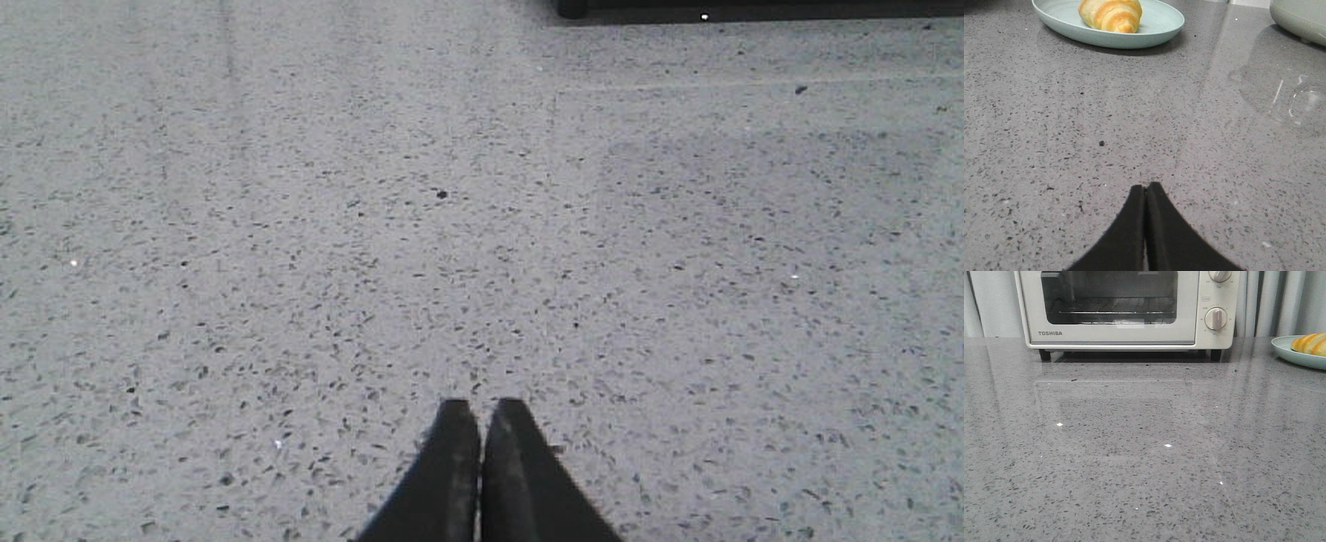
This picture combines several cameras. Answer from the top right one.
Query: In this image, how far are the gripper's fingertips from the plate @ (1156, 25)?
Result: roughly 356 mm
